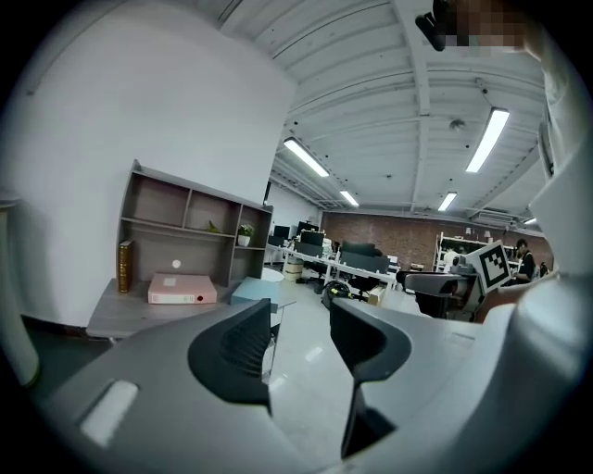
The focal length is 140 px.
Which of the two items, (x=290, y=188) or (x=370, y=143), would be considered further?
(x=290, y=188)

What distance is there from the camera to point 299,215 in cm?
532.7

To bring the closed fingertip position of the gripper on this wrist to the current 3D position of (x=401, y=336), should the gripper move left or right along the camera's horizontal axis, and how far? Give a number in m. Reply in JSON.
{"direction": "right", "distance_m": 0.042}

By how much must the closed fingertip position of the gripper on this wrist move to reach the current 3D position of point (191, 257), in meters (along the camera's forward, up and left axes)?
(0.621, -0.102, 0.656)

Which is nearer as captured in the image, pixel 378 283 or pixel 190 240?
pixel 190 240

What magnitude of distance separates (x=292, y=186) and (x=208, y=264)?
3.956m

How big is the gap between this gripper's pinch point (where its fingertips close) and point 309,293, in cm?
300.7

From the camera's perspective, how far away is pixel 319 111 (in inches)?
61.64

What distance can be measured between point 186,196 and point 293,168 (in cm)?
291.4

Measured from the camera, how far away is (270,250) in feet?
14.541

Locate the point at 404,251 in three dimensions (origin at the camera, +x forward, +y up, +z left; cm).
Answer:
(417.0, -66.0, -373.3)

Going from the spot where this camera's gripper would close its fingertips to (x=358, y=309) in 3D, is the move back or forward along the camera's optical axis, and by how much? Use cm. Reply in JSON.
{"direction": "back", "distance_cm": 2.3}

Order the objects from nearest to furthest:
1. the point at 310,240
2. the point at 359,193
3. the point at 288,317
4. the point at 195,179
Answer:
1. the point at 195,179
2. the point at 288,317
3. the point at 310,240
4. the point at 359,193

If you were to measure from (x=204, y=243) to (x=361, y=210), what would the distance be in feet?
17.499

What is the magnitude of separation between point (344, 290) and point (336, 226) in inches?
143.04

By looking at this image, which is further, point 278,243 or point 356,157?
point 278,243

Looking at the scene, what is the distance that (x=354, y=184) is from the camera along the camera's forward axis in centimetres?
366.9

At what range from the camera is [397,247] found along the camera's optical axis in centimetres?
433.7

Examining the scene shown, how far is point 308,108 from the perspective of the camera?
1549mm

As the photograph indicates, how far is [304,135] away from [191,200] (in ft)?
7.305

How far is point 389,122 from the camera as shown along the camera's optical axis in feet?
4.436

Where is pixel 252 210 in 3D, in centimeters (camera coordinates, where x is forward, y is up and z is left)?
(102.8, 16.7, 34.1)

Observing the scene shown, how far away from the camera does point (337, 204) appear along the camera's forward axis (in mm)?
5210

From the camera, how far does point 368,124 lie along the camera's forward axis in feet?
5.022

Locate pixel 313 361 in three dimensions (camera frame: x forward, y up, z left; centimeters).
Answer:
(101.9, -119.9, -15.0)

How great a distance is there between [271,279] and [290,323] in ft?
2.594

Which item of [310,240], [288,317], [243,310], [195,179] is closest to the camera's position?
[243,310]
